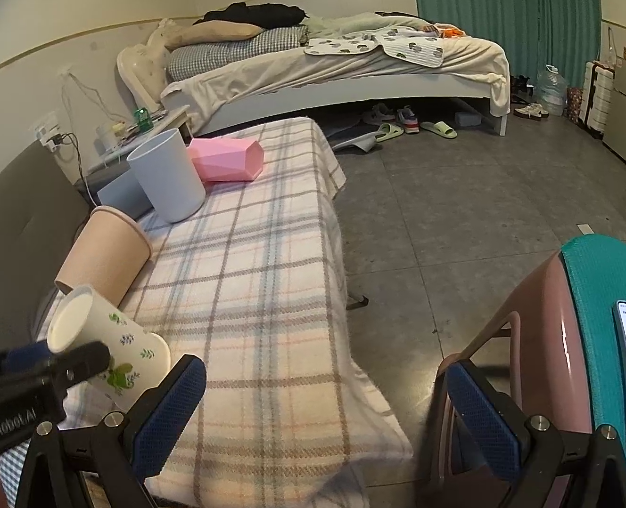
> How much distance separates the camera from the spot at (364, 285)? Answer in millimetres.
849
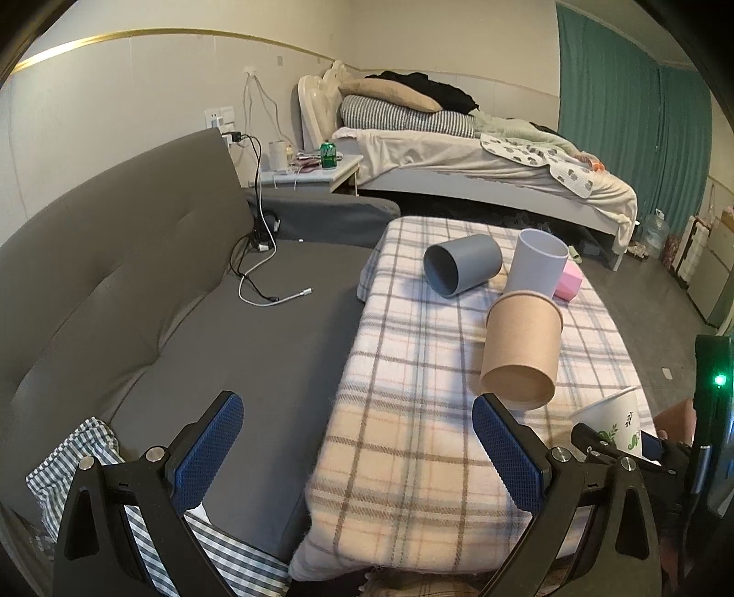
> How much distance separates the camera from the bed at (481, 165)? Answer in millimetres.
1258
